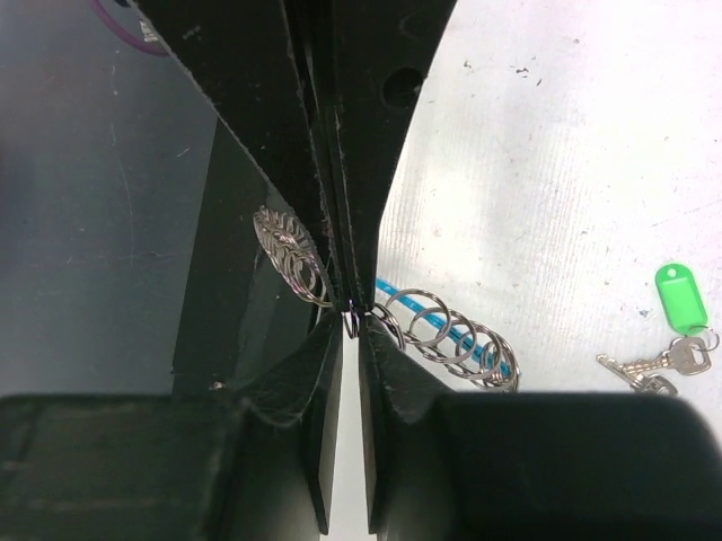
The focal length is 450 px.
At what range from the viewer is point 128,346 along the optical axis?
44.6 centimetres

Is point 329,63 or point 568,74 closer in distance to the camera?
point 329,63

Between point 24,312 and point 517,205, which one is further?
point 24,312

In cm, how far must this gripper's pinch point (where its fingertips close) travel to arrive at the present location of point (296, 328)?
24.9

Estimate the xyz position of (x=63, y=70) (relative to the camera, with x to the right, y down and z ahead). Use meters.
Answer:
(-0.330, -0.222, 0.491)

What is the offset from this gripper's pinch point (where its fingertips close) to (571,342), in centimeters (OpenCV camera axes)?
(15.8, 3.4, 17.2)

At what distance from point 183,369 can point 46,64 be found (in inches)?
15.19

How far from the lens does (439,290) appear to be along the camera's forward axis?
353mm

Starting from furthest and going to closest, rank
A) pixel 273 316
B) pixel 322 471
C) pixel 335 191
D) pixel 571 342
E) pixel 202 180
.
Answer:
pixel 202 180, pixel 273 316, pixel 571 342, pixel 335 191, pixel 322 471

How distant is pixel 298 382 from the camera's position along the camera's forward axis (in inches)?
3.41

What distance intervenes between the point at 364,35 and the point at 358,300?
8.2cm

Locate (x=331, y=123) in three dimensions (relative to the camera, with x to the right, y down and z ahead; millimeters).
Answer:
(-5, -29, 88)

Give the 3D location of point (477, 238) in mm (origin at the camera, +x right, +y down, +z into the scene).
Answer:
(93, -24, 345)

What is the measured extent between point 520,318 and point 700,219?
0.14 m

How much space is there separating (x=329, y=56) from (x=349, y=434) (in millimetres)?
345

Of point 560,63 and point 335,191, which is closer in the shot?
point 335,191

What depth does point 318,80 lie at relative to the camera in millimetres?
80

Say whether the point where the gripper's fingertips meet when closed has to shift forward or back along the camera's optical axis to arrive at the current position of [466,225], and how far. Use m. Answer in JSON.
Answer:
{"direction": "forward", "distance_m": 0.199}

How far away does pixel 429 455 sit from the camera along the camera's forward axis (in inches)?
1.47

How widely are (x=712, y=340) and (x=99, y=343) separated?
1.746 ft

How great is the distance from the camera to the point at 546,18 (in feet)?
1.10

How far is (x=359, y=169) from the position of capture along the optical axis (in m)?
0.10

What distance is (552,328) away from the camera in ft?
1.07

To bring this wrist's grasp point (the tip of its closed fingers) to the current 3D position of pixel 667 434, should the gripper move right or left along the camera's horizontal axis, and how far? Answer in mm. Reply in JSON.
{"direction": "right", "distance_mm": 25}

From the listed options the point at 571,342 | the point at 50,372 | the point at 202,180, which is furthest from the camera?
the point at 50,372

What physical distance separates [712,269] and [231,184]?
38.5cm

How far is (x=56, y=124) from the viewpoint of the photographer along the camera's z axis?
49.1 cm
